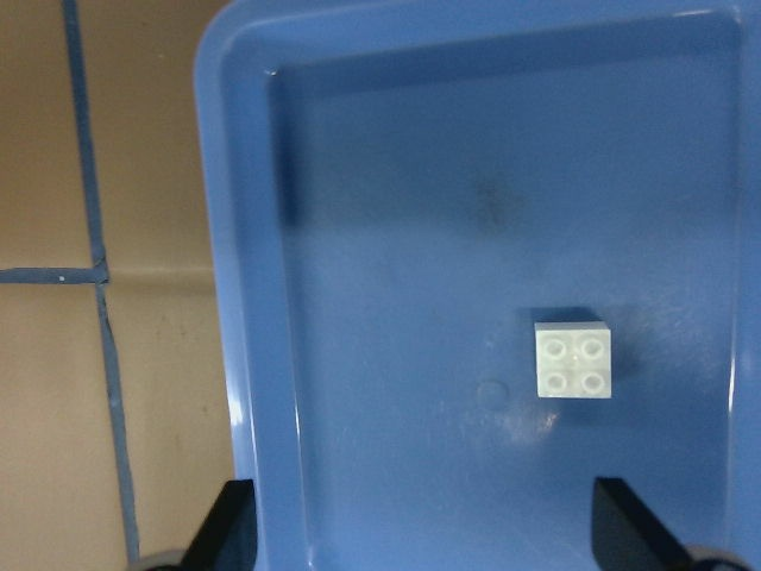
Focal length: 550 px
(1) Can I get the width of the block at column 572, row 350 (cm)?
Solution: About 3.2 centimetres, judging by the image.
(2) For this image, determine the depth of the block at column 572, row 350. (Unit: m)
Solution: 0.249 metres from the camera.
